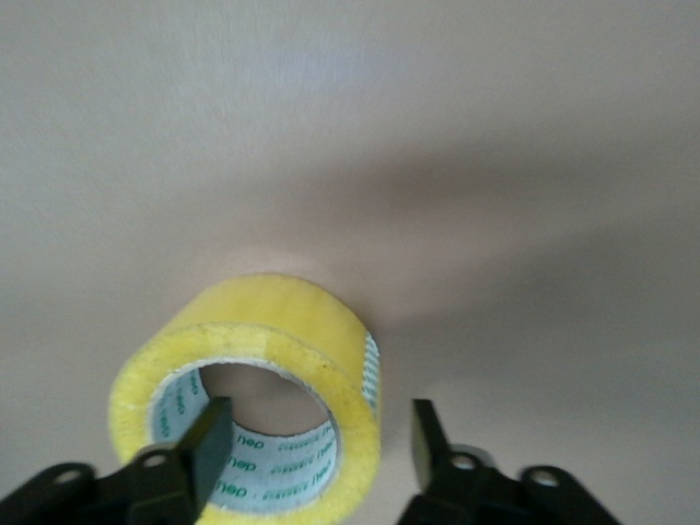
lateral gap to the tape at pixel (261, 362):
left by 2 centimeters
